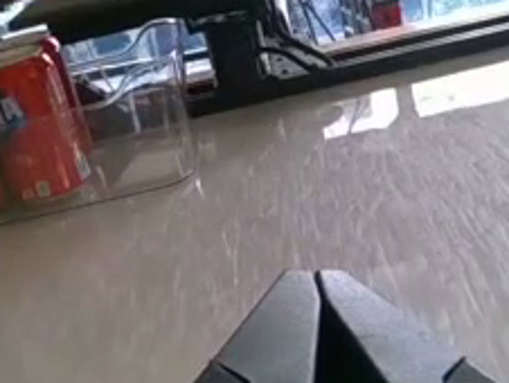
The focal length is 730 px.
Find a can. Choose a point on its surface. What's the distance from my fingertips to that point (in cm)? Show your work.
Where the fingertips would meet: at (319, 300), depth ≈ 10.9 cm
Can: at (16, 75), depth ≈ 57.7 cm
Ahead = object depth − fingertip depth = 57.7 − 10.9 = 46.8 cm
Right of the fingertips ≈ -19.4 cm
Down from the fingertips ≈ -9.8 cm
Straight-line distance = √(ahead² + right² + down²) = √(46.8² + (-19.4)² + (-9.8)²) = 51.6 cm
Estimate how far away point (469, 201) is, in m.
0.479
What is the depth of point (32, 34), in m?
0.647
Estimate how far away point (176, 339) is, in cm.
40.7
